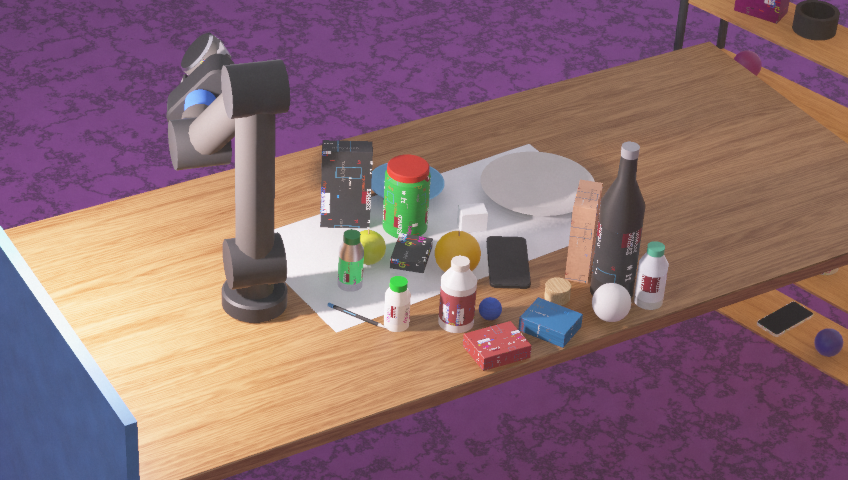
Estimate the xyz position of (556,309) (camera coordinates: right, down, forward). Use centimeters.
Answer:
(22.5, 11.8, 336.1)

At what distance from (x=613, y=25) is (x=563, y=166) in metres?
2.212

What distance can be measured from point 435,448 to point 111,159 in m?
1.375

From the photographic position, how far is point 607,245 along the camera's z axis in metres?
3.366

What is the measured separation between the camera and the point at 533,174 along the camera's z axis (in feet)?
12.285

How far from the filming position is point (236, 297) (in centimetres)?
333.2

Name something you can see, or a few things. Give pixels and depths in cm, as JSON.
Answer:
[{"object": "box", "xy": [497, 345], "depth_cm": 327.5}, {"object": "pen", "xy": [355, 315], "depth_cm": 335.6}]

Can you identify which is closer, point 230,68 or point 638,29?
point 230,68

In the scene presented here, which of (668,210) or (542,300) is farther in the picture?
(668,210)

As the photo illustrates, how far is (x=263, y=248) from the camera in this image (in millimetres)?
3274

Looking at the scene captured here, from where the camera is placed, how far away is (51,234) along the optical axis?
3512 millimetres

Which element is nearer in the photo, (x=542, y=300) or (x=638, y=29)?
(x=542, y=300)

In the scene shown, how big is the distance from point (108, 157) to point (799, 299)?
5.943 feet

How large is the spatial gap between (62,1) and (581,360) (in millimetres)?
2145

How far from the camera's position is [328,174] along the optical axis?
350.5cm

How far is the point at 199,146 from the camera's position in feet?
10.769

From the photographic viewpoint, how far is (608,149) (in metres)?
3.839

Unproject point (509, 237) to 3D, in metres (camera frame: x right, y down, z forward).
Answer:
(0.154, -0.005, 3.563)
